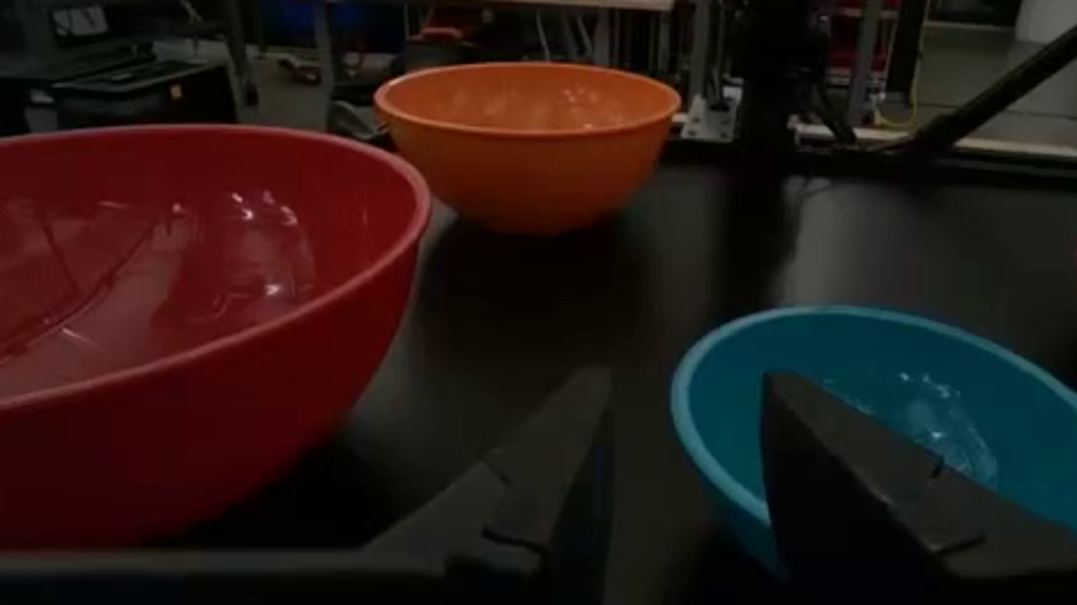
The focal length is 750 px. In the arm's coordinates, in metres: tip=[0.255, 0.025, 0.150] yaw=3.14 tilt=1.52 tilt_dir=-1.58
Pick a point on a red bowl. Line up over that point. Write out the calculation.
Red bowl: at (100, 318)
Spot straight below the gripper: below the image
Gap right in the image ≈ -0.258 m
Gap up in the image ≈ 0.221 m
Image right, in the arm's axes = (cos(yaw), sin(yaw)) = (cos(3.14), sin(3.14)) = (-1.000, 0.002)
Image up, in the arm's axes = (-sin(yaw), cos(yaw)) = (-0.002, -1.000)
Move = gap right × image right + gap up × image up = -0.258 × (-1.000, 0.002) + 0.221 × (-0.002, -1.000) = (0.258, -0.222) m
Target = tip + move = (0.255, 0.025) + (0.258, -0.222) = (0.513, -0.197) m
Distance to move = √(0.258² + (-0.222)²) = 0.340 m
Lined up to begin with (within 0.02 m)? 0.340 ≥ 0.02, so no
